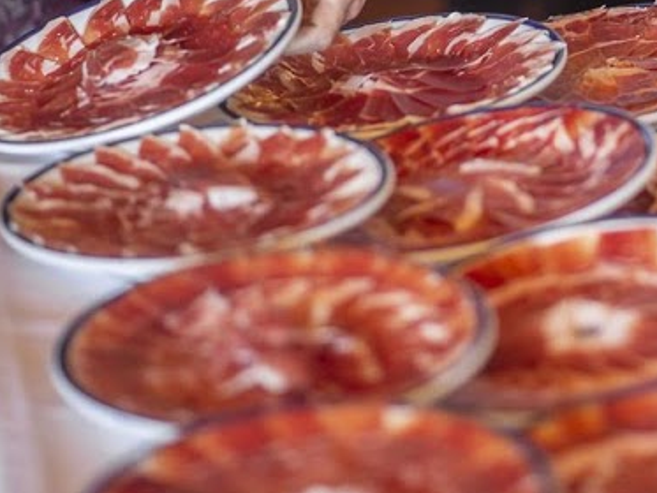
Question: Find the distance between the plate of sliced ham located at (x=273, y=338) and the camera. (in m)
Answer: Maybe 1.51 metres.

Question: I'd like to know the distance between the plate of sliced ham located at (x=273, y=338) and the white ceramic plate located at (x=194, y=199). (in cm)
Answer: Just about 21 centimetres.

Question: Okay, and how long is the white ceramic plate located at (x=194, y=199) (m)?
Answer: Somewhere around 0.25 metres.

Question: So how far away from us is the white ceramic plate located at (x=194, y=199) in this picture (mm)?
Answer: Somewhere near 1698 millimetres.

